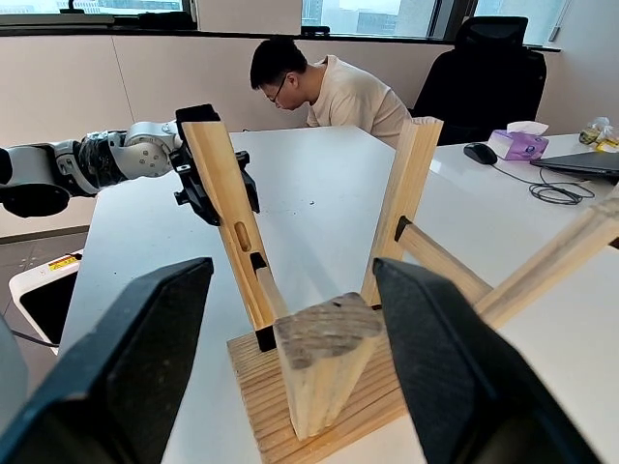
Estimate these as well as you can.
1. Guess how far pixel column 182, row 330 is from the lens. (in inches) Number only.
3.0
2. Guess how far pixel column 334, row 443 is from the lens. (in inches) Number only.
10.0
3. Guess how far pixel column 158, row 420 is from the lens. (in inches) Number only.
2.6
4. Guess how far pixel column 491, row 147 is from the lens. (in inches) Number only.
33.8
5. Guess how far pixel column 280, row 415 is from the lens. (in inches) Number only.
10.4
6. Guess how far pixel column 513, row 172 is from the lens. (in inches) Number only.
29.9
